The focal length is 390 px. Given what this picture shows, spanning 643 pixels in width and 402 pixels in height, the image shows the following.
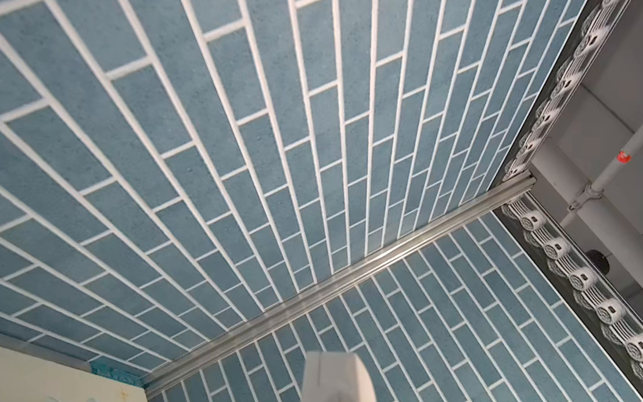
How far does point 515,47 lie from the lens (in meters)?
0.55

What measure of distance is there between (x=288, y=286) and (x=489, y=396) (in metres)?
0.44

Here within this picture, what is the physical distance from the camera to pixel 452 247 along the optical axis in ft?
2.82

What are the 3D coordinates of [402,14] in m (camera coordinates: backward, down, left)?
(-0.423, -0.174, -0.084)

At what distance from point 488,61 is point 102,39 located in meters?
0.45

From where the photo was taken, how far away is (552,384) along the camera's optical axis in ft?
2.27

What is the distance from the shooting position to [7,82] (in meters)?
0.31

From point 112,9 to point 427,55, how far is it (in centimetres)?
32.7

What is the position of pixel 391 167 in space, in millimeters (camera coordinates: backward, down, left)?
(-622, -45, -112)

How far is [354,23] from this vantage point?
404 mm

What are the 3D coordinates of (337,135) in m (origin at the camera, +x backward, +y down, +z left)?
(-0.508, -0.074, -0.021)

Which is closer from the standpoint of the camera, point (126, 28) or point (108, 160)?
point (126, 28)

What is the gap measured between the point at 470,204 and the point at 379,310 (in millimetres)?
314

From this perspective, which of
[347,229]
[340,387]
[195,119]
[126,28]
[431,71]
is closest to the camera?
[340,387]

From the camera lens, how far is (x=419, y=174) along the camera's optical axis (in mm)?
681

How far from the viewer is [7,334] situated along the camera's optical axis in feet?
1.62

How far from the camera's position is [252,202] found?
1.729 feet

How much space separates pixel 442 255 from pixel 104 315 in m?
0.65

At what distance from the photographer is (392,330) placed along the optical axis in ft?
2.56

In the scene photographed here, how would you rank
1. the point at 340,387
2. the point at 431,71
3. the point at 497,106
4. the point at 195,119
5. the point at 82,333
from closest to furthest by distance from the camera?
the point at 340,387
the point at 195,119
the point at 431,71
the point at 82,333
the point at 497,106

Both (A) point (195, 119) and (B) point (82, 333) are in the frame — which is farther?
(B) point (82, 333)

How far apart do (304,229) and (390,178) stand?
0.528ft

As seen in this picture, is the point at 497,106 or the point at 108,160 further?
the point at 497,106
